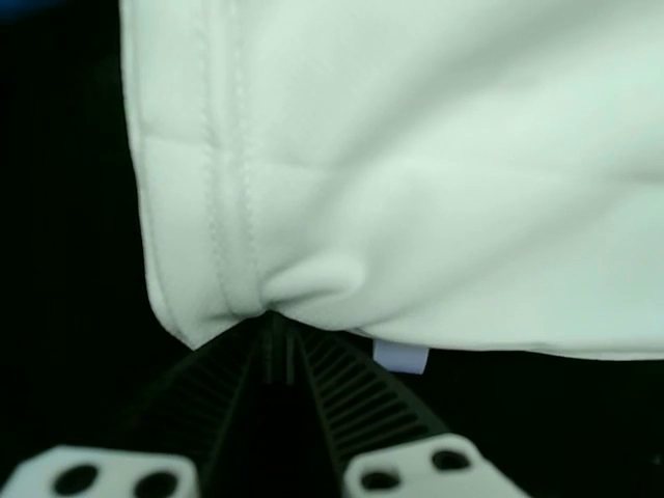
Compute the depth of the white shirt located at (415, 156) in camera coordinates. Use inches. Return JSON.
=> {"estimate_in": 5.3}
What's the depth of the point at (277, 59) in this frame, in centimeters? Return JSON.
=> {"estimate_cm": 12.1}
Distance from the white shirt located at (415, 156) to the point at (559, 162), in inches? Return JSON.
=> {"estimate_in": 1.7}
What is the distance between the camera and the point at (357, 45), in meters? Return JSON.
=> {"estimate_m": 0.123}
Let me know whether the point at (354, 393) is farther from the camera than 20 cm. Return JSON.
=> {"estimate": false}
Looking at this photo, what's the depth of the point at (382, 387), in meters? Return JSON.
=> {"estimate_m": 0.107}
